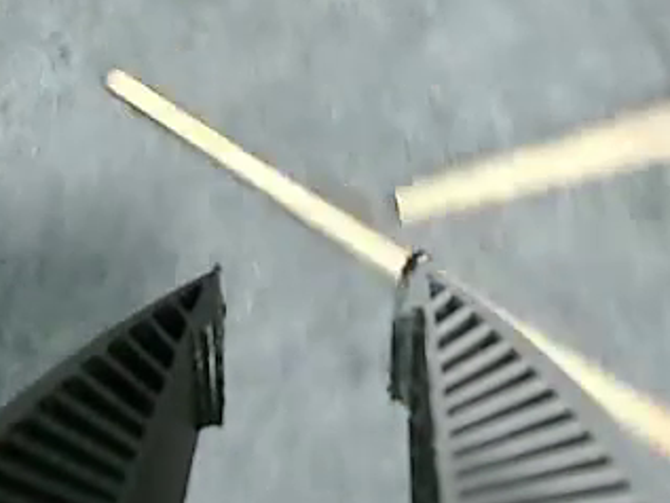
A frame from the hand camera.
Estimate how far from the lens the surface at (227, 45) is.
approx. 21.7 centimeters
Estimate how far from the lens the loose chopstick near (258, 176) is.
approx. 21.9 centimeters
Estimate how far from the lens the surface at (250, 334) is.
approx. 22.2 centimeters
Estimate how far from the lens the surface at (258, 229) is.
approx. 22.0 centimeters
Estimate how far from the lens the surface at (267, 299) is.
approx. 22.1 centimeters
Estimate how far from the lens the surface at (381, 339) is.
approx. 21.6 centimeters
